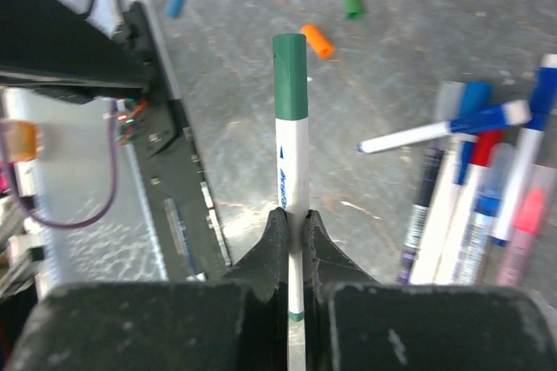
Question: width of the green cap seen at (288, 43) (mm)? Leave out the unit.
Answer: 12

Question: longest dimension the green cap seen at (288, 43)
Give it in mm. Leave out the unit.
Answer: 29

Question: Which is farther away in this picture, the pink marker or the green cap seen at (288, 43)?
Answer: pink marker

